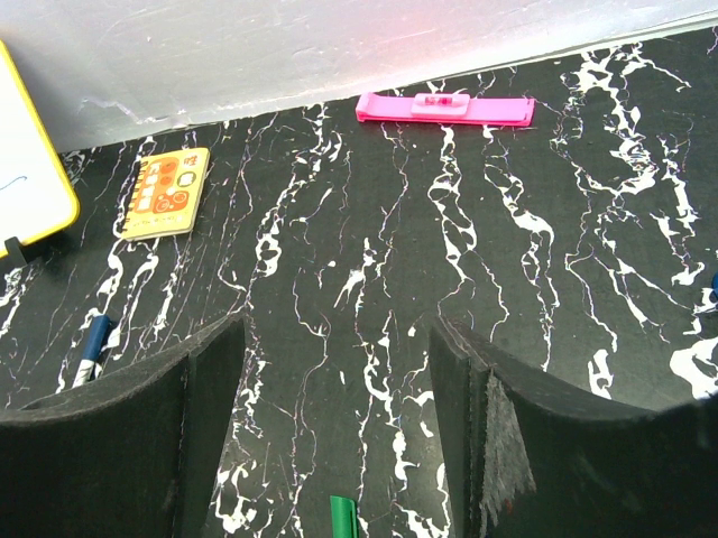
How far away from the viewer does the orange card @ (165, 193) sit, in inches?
17.6in or so.
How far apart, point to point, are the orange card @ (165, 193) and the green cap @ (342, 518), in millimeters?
My estimate is 347mm.
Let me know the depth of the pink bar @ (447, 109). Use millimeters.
That's 390mm.
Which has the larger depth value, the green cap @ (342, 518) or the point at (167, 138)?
It would be the point at (167, 138).
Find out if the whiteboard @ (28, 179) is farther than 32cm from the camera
yep
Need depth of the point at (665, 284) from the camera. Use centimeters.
Approximately 28.2cm.
